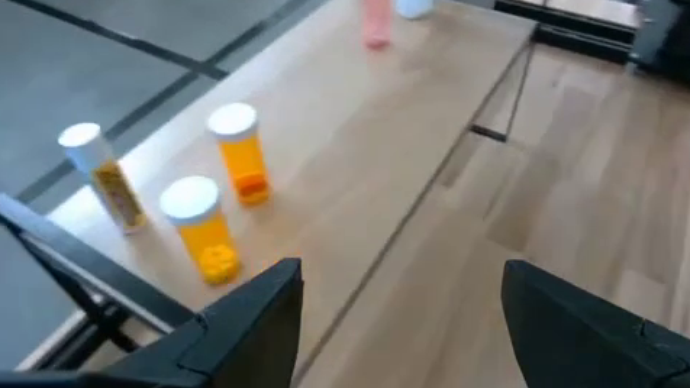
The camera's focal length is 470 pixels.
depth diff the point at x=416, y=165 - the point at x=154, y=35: -2118 mm
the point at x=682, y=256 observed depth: 423 mm
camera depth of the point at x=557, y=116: 567 mm
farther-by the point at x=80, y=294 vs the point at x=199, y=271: 93 mm
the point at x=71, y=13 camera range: 2647 mm
